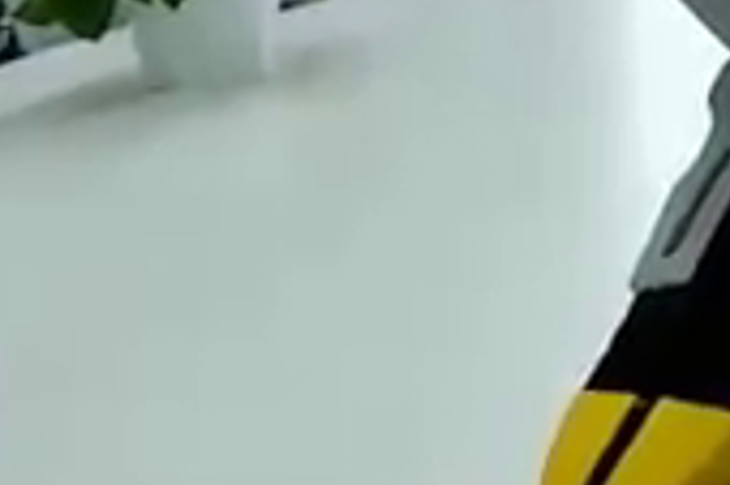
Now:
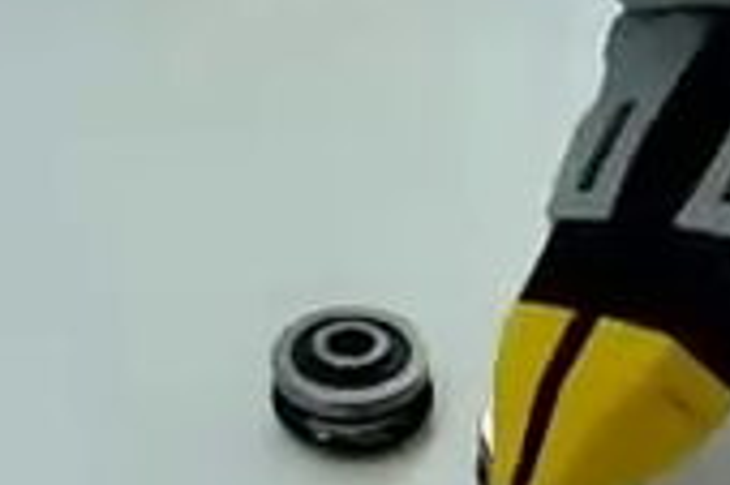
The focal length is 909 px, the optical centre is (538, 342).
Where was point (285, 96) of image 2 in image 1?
[284, 292]
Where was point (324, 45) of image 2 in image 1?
[320, 221]
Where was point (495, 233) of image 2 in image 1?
hidden
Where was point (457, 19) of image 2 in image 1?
[473, 172]
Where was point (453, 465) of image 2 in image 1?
out of view
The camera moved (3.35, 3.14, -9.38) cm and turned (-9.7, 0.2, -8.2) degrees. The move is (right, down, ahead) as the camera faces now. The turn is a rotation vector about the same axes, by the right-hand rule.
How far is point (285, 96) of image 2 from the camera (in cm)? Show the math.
Match in image 1: (284, 292)
Lens distortion: too large to triangulate
Depth ≈ 41.7 cm
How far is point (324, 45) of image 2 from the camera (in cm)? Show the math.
Match in image 1: (320, 221)
Lens distortion: too large to triangulate
Depth ≈ 47.8 cm
